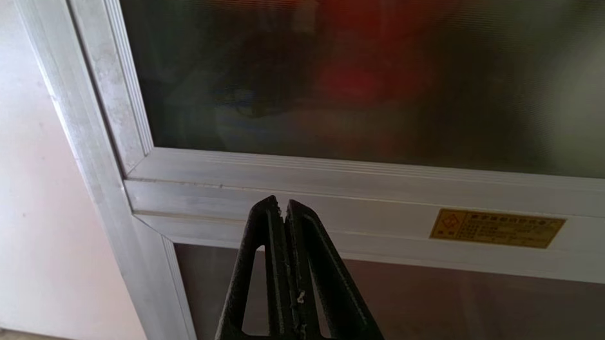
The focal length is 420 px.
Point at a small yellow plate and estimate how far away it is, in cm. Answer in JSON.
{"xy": [497, 227], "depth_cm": 32.8}
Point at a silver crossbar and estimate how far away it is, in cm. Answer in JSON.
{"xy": [348, 197], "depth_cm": 33.6}
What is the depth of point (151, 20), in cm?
27.7
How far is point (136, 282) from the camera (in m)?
0.466
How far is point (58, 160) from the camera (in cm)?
66.4
